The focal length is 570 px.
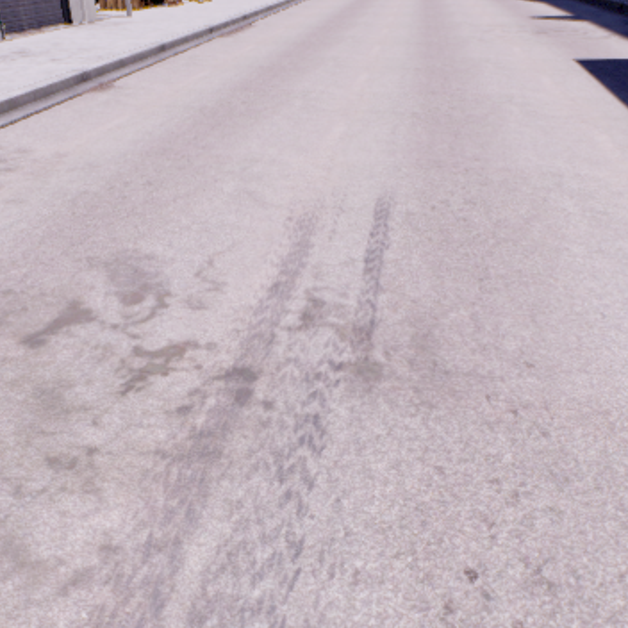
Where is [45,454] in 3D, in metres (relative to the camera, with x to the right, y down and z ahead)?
(-1.51, 0.78, 2.94)

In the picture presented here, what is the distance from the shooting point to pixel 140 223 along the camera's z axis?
6038 mm

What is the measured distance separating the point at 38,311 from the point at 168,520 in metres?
2.50

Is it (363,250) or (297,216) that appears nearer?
(363,250)

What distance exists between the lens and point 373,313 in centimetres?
457

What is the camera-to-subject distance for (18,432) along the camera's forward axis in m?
3.07

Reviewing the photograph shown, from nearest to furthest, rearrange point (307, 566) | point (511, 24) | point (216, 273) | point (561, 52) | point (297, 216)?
point (307, 566) → point (216, 273) → point (297, 216) → point (561, 52) → point (511, 24)

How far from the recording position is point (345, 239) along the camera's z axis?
5.83m

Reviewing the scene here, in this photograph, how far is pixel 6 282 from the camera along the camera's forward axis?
15.5 feet

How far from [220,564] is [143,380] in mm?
1557

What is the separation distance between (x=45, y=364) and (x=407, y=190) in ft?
15.9

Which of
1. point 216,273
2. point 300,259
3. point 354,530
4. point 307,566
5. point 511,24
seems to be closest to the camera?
point 307,566

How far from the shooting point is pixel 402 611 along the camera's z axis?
2287 mm

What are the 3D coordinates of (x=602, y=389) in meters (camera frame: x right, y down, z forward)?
(1.76, 0.52, 3.83)

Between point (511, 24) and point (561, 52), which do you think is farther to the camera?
point (511, 24)

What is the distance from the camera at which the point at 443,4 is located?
34.0 metres

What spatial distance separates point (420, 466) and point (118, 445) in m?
1.67

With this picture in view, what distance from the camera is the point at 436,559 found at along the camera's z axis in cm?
254

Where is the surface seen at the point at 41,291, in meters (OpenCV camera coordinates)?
(-2.30, -0.18, 4.63)

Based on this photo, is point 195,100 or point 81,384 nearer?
point 81,384

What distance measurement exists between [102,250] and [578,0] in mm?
36272

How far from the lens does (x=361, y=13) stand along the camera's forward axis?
1169 inches

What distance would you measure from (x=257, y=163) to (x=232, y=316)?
4173 mm
